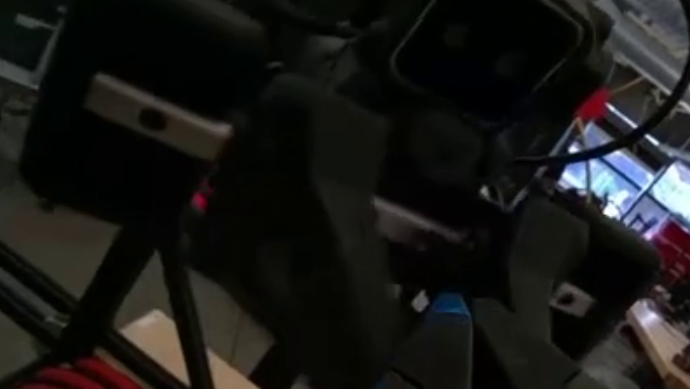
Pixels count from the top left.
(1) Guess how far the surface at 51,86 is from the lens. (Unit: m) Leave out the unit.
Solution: 0.15
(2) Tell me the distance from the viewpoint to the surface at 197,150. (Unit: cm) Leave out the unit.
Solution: 16
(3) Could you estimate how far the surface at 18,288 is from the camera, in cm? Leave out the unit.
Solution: 76
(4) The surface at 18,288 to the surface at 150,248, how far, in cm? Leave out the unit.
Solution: 23
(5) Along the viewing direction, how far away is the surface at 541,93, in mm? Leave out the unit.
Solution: 176
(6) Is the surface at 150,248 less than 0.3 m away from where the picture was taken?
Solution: No
